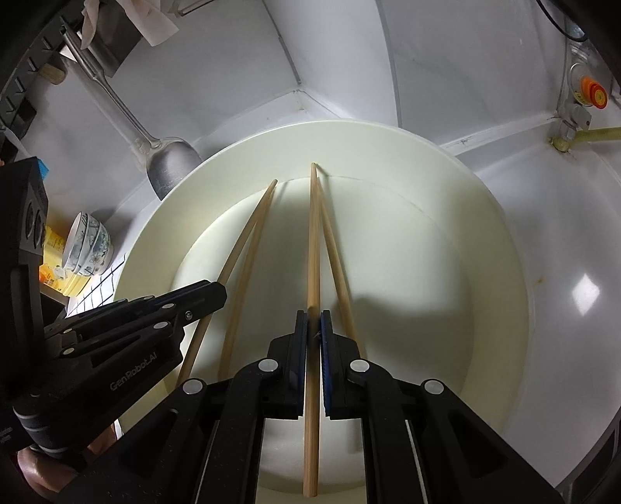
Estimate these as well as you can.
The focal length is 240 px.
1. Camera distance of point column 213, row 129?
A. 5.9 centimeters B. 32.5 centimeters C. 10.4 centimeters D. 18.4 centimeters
B
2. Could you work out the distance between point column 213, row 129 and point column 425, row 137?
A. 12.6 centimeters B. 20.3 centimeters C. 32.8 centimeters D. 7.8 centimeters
C
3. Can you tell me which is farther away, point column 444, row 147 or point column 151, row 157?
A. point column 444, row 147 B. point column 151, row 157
B
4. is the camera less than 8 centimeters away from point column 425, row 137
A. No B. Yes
A
